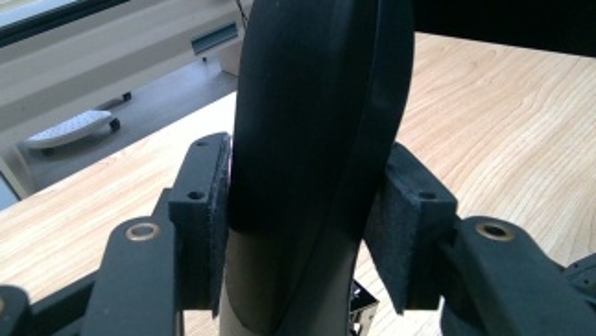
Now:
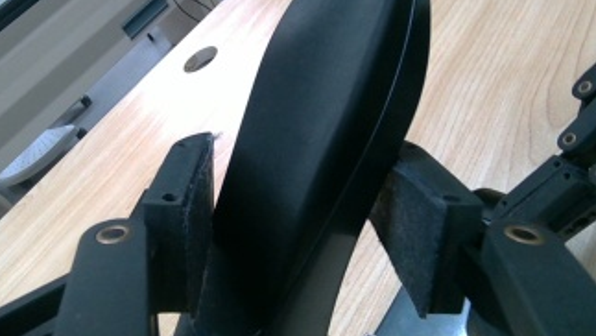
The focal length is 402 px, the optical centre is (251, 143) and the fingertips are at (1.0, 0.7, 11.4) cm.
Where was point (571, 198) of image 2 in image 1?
out of view
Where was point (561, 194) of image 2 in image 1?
out of view
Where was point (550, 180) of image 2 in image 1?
out of view
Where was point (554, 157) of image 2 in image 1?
out of view
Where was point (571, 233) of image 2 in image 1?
out of view
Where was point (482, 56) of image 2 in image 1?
[556, 161]
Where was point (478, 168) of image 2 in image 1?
[543, 244]
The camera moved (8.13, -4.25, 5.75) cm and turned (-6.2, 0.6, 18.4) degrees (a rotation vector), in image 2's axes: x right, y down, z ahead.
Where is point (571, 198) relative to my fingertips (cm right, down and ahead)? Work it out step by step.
Same point in image 1: out of view, so can't triangulate
Depth ≈ 15.3 cm
Right of the camera = (x - centre x) * depth / focal length = (571 - 251) * 15.3 / 402 = 12.2 cm
Down from the camera = (y - centre y) * depth / focal length = (198 - 143) * 15.3 / 402 = 2.1 cm
From the fingertips = (right, down, depth) - fingertips = (12.2, 2.1, 15.3) - (1.0, 0.7, 11.4) = (11.2, 1.4, 3.9) cm
Between the fingers? no
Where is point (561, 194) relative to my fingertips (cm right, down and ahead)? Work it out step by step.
Same point in image 1: out of view, so can't triangulate
Depth ≈ 15.3 cm
Right of the camera = (x - centre x) * depth / focal length = (561 - 251) * 15.3 / 402 = 11.8 cm
Down from the camera = (y - centre y) * depth / focal length = (194 - 143) * 15.3 / 402 = 1.9 cm
From the fingertips = (right, down, depth) - fingertips = (11.8, 1.9, 15.3) - (1.0, 0.7, 11.4) = (10.8, 1.2, 3.9) cm
Between the fingers? no
